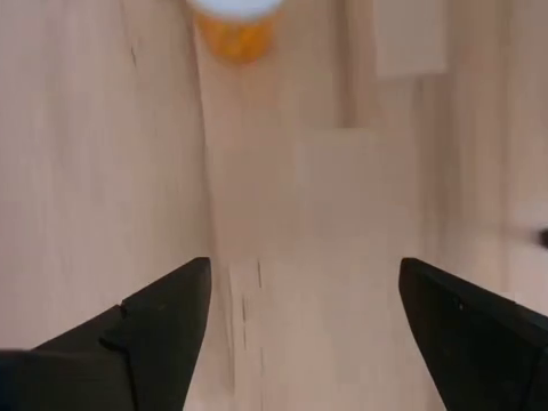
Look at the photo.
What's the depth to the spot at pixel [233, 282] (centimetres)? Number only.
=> 20.0
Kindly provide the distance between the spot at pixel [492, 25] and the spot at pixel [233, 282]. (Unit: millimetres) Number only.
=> 200
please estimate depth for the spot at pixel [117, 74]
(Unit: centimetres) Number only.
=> 18.7
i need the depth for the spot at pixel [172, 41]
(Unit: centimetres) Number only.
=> 18.8
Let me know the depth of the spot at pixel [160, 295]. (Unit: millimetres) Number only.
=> 78
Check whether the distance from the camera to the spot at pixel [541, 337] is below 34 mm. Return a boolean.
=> False
